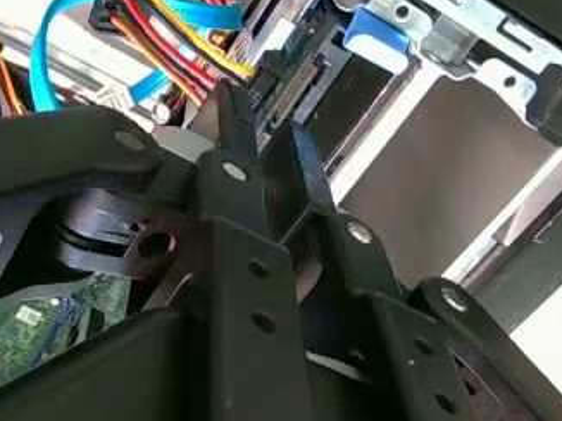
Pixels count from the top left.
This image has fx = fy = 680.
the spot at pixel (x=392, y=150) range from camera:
32.2 cm
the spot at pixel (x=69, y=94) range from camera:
33.5 cm
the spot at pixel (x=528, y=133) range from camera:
21.8 cm
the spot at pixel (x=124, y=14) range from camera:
16.6 cm
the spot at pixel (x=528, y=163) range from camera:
20.9 cm
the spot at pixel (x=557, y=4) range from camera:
16.1 cm
